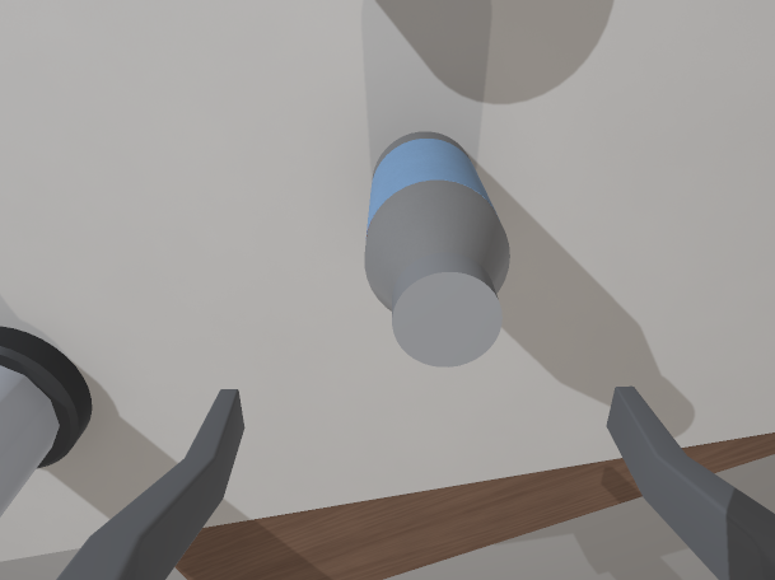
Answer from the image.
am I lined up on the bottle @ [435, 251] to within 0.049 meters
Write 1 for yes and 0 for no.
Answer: 1
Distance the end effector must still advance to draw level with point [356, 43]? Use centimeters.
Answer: 16.2 centimeters.
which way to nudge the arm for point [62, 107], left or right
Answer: Left.
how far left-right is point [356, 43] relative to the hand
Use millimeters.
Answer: 21 millimeters to the left.
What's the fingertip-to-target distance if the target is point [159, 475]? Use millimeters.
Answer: 286 millimeters.
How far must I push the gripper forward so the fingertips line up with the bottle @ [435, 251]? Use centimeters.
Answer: 4.5 centimeters.
